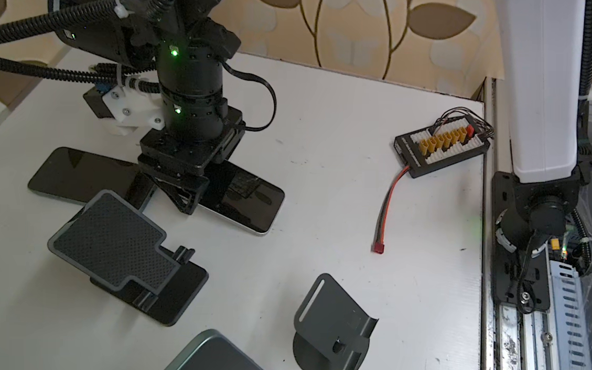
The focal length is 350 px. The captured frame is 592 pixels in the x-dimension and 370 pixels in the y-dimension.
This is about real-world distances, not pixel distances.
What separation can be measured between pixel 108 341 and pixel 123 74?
0.258m

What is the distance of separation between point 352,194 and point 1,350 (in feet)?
1.354

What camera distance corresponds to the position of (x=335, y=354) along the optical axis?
324mm

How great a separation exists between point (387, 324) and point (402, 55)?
0.467 m

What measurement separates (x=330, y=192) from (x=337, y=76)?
0.230 meters

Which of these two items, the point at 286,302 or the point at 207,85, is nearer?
the point at 207,85

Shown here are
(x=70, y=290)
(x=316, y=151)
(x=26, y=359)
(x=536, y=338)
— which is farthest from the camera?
(x=316, y=151)

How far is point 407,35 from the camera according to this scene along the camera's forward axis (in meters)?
0.618

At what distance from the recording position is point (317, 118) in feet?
1.899

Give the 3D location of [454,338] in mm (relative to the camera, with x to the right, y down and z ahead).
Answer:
(183, 167, 364)

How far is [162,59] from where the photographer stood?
338 millimetres

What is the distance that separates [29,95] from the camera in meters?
0.649

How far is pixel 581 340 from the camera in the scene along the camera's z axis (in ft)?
1.101

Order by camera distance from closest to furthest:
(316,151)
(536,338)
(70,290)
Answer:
(536,338)
(70,290)
(316,151)

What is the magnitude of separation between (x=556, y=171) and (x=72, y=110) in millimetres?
655

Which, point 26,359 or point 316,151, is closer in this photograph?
point 26,359

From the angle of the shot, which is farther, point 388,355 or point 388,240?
point 388,240

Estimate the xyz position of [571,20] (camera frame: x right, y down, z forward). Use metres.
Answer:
(0.177, -0.101, 0.206)

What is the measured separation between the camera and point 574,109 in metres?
0.242

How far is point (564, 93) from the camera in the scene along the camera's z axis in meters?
0.235

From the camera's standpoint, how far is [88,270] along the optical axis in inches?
14.13

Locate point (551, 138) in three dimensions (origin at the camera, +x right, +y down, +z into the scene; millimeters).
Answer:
(214, -39, 261)

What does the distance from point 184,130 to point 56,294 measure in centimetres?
24.0
